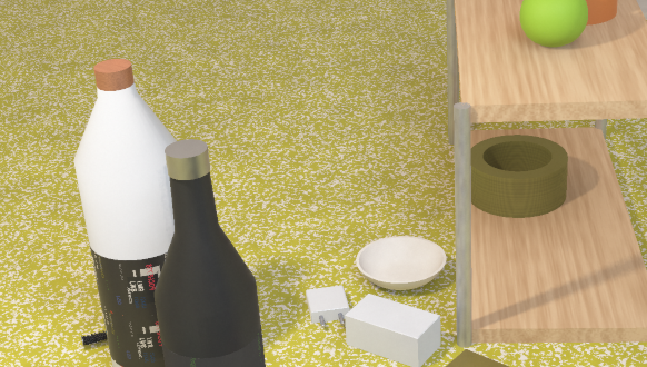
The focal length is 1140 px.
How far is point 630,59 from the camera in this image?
1.025 m

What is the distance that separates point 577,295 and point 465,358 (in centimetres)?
13.8

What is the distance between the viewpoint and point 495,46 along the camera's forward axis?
3.529 ft

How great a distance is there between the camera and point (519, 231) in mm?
1216

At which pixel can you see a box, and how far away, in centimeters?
(392, 330), 103.9 centimeters

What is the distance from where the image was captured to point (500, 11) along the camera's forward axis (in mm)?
1159

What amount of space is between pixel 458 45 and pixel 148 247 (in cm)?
36.0

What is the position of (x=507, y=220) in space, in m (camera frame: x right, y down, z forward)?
(0.200, 0.041, 1.239)

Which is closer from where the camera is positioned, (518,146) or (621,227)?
(621,227)

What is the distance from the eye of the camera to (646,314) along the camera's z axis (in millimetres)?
1068

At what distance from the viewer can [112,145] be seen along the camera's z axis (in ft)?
2.983

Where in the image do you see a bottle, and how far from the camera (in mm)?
[128, 227], 930 mm

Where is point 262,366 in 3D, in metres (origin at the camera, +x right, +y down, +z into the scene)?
(-0.046, 0.139, 0.865)

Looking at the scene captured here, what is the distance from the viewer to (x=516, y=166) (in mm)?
1317

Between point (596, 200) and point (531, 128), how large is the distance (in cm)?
23.3

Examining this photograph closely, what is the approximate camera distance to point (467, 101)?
3.170 feet

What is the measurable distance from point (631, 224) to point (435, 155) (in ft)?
0.917

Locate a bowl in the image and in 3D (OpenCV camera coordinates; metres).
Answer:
(400, 261), at (0.082, 0.083, 1.201)
